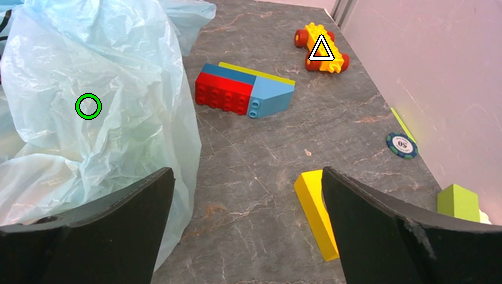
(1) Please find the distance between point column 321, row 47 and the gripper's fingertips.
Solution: 30.3 centimetres.
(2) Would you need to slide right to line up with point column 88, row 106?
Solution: No.
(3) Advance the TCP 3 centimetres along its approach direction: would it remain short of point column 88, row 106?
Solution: No.
